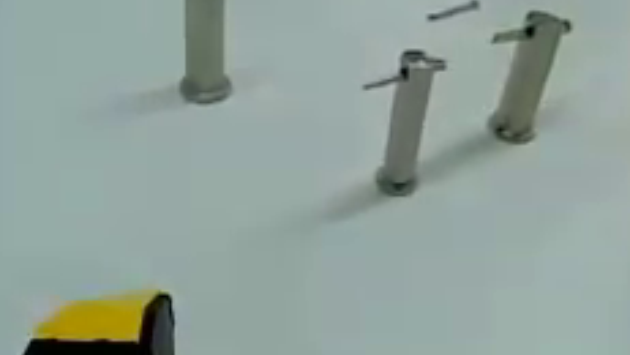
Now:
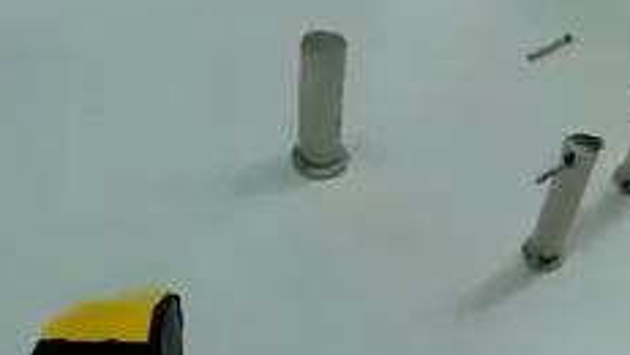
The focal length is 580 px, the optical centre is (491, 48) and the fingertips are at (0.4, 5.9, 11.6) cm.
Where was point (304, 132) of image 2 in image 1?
[190, 64]
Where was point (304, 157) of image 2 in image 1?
[190, 85]
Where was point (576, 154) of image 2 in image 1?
[412, 68]
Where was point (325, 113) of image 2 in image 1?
[209, 46]
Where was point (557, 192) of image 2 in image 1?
[400, 112]
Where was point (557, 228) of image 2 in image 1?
[406, 151]
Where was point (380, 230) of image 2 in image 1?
[245, 148]
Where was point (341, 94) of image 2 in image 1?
[222, 30]
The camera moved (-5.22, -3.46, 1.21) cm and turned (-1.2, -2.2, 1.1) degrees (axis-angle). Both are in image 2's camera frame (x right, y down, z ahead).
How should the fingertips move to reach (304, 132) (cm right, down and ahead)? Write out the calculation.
Same point in image 1: (190, 64)
Lens distortion: too large to triangulate
Depth ≈ 24.4 cm
Right of the camera ≈ -8.3 cm
Down from the camera ≈ 3.7 cm
Offset = (right, down, depth) − fingertips = (-8.3, 3.7, 24.4) − (0.4, 5.9, 11.6) = (-8.7, -2.2, 12.8) cm
Is that point where the fingertips would close? no
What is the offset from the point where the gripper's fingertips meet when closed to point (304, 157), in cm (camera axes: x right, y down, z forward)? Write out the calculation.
Same point in image 1: (190, 85)
Lens distortion: too large to triangulate
Depth ≈ 25.0 cm
Right of the camera ≈ -8.5 cm
Down from the camera ≈ 4.9 cm
Offset = (right, down, depth) − fingertips = (-8.5, 4.9, 25.0) − (0.4, 5.9, 11.6) = (-8.9, -1.0, 13.4) cm
Is that point where the fingertips would close? no
